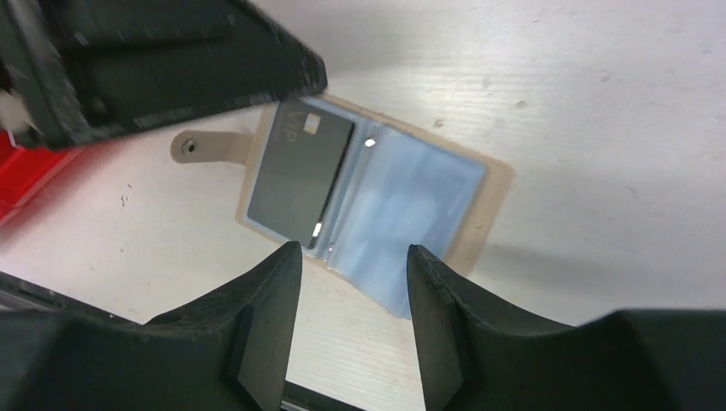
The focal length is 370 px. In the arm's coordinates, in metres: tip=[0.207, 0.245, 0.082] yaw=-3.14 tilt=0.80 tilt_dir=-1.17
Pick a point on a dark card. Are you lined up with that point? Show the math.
Dark card: at (311, 133)
Spot straight below the gripper: (404, 217)
Gap right in the image: about -0.063 m
Gap up in the image: about 0.050 m
Image right, in the arm's axes = (cos(yaw), sin(yaw)) = (cos(-3.14), sin(-3.14)) = (-1.000, -0.002)
Image up, in the arm's axes = (-sin(yaw), cos(yaw)) = (0.002, -1.000)
Move = gap right * image right + gap up * image up = -0.063 * (-1.000, -0.002) + 0.050 * (0.002, -1.000) = (0.063, -0.050) m
New position = tip + move = (0.207, 0.245) + (0.063, -0.050) = (0.270, 0.195) m
Distance to move = sqrt(0.063^2 + (-0.050)^2) = 0.080 m
Lined up (within 0.02 m)? 0.080 >= 0.02, so no
